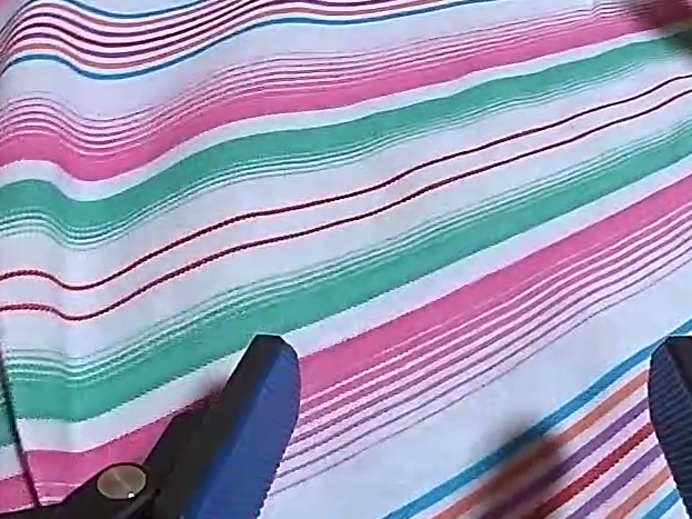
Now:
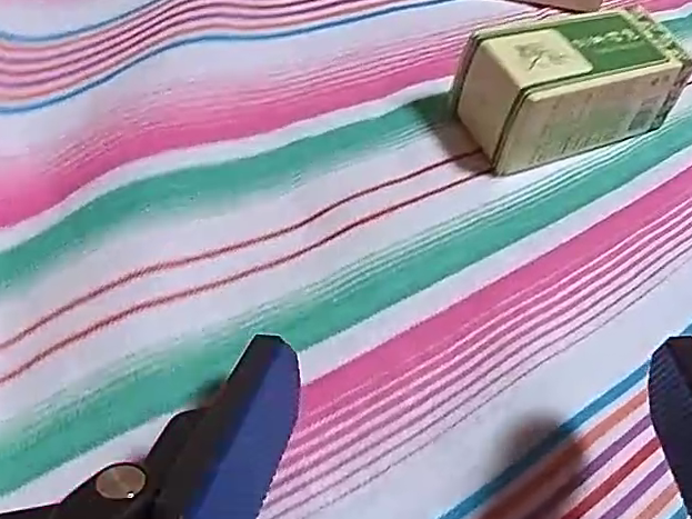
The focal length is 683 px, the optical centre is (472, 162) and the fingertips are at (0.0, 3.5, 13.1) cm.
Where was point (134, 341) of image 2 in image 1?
[229, 279]
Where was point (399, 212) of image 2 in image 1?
[473, 178]
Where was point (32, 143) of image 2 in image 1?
[130, 106]
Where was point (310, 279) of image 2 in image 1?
[390, 232]
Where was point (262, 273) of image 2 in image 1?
[347, 225]
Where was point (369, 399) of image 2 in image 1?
[442, 339]
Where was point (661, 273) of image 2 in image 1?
out of view
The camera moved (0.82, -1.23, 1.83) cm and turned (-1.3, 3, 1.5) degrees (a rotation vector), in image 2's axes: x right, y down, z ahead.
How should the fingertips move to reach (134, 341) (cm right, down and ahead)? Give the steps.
In image 1: (229, 279)
Lens distortion: too large to triangulate
Depth ≈ 12.7 cm
Right of the camera ≈ -7.0 cm
Down from the camera ≈ 3.8 cm
From the fingertips = (right, down, depth) − fingertips = (-7.0, 3.8, 12.7) − (0.0, 3.5, 13.1) = (-7.0, 0.3, -0.4) cm
Is that point where the fingertips would close? no
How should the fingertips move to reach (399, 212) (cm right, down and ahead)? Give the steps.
In image 1: (473, 178)
Lens distortion: small
Without the rotation = (473, 178) rotated by (1.3, -3, -1.5) degrees = (437, 163)
Disparity in y = 163 − 212 = -49 px
Pixels from centre = 163 − 162 = 1 px
Depth = (focal length × move down − pixels from centre × move ahead) ÷ disparity = (683 × (-1.23) − 1 × 1.83) ÷ (-49) = (-840.09 − 1.83) ÷ (-49) = -841.92 ÷ (-49) = 17.2 cm
Right of the camera = (x − centre x) × depth ÷ focal length = (399 − 472) × 17.2 ÷ 683 = -1.8 cm
Down from the camera = (y − centre y) × depth ÷ focal length = (212 − 162) × 17.2 ÷ 683 = 1.3 cm
From the fingertips = (right, down, depth) − fingertips = (-1.8, 1.3, 17.2) − (0.0, 3.5, 13.1) = (-1.8, -2.2, 4.1) cm
Is that point where the fingertips would close? no
